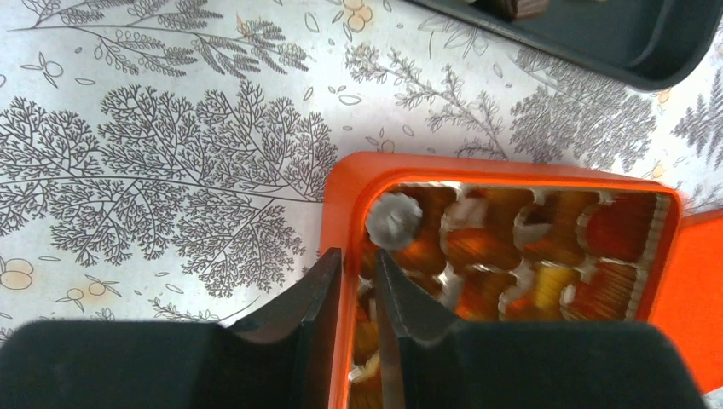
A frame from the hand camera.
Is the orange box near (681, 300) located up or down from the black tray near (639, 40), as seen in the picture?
down
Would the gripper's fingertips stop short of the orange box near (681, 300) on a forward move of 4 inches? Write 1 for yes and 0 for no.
0
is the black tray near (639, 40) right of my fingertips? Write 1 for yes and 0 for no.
1
